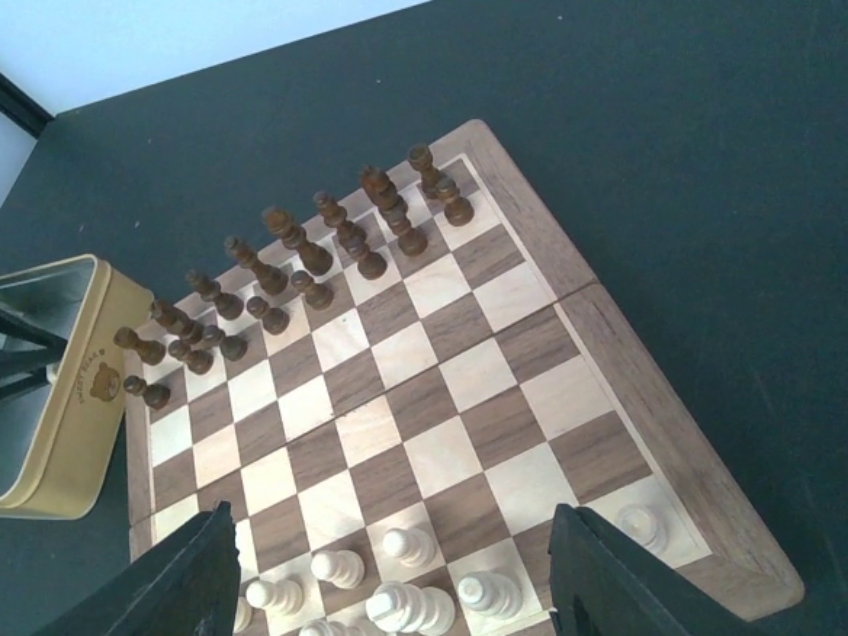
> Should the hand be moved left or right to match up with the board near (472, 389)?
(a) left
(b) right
b
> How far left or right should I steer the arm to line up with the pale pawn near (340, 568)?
0.020m left
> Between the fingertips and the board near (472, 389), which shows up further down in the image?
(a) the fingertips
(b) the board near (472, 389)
a
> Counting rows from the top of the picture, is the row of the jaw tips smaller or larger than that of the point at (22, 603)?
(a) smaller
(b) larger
a
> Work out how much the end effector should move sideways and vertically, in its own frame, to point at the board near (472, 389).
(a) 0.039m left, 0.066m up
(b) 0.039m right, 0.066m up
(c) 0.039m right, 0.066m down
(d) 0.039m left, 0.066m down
c
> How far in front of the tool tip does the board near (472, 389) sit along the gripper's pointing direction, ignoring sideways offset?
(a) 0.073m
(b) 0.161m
b
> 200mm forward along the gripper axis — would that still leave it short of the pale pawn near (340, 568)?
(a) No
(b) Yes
a
